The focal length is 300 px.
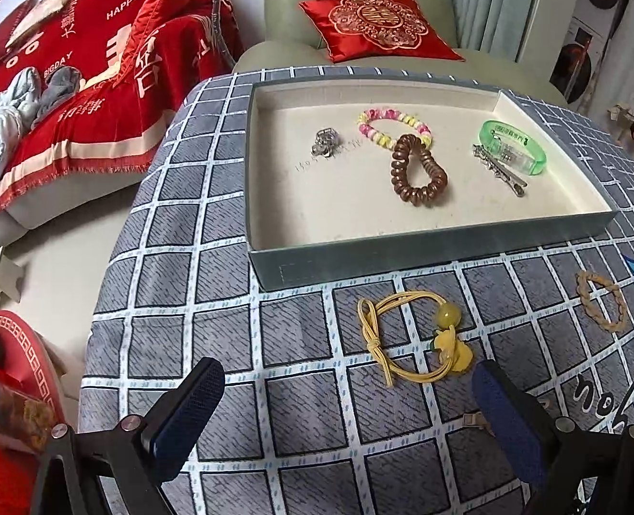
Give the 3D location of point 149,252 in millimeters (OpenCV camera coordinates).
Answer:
(-110, -4, 171)

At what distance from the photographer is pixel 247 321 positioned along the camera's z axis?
0.148m

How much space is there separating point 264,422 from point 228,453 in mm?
24

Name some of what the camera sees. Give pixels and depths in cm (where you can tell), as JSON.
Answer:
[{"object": "silver pendant", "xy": [324, 142], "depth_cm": 22.1}, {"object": "small metal clip", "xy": [475, 419], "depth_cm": 11.0}, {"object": "red-covered sofa", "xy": [108, 122]}, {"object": "yellow cord hair tie", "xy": [415, 336]}, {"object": "green bangle", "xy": [513, 146]}, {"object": "braided tan ring", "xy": [602, 300]}]

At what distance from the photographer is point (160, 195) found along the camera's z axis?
20.0 cm

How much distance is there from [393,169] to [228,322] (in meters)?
0.141

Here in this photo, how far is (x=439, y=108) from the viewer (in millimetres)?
280

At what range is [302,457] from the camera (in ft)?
0.353

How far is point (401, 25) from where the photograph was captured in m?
0.669

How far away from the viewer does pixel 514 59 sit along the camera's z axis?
80.1 cm

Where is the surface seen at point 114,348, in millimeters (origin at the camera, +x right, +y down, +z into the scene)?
(-117, 49, 134)

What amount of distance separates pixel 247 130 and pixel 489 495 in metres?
0.262

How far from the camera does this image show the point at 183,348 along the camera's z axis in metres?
0.140

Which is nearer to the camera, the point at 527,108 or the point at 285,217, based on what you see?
the point at 285,217

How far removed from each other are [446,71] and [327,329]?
2.538 ft

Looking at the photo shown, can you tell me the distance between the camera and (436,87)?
0.879 ft

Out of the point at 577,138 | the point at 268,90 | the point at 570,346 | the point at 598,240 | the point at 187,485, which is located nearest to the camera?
the point at 187,485

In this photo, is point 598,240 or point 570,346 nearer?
point 570,346
